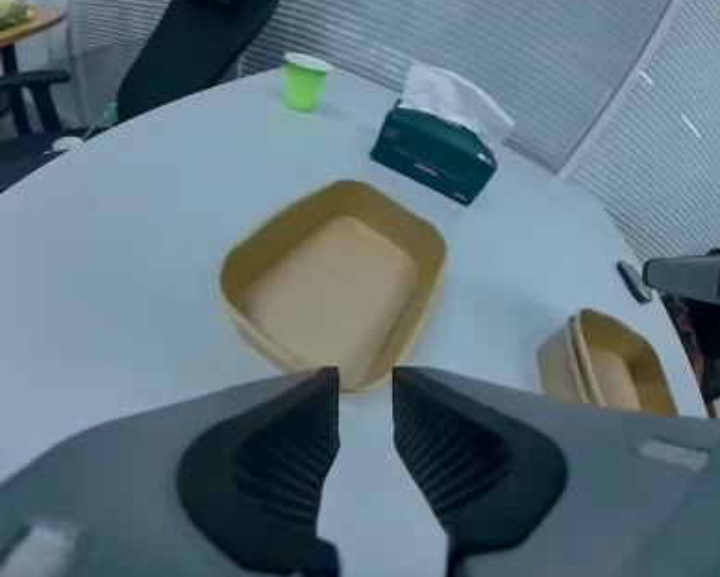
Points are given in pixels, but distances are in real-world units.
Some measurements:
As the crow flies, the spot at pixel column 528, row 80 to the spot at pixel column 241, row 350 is 835 mm.
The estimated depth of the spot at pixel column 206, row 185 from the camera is 226 mm.
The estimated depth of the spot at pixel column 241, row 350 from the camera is 167 mm.
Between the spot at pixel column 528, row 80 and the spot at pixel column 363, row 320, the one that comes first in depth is the spot at pixel column 363, row 320.
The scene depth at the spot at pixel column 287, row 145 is 305 mm.
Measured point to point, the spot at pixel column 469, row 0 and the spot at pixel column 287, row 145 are 618 mm apart.
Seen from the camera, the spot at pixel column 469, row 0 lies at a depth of 422 mm.
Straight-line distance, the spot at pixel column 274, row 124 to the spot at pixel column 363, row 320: 293 mm.
